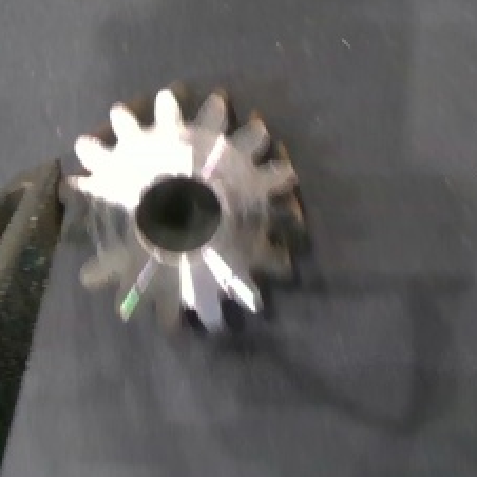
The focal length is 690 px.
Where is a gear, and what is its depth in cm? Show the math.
Position in the image: (180, 188)
Endpoints: (173, 326), (184, 119)
Size in the image = sqrt((184 - 173)^2 + (326 - 119)^2) = 207 px
True size: about 3.7 cm
Depth = focal length * true size / size in the image = 690 * 3.7 / 207 = 12.3 cm
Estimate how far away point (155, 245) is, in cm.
11.9
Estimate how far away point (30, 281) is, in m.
0.105
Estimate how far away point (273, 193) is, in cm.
11.8
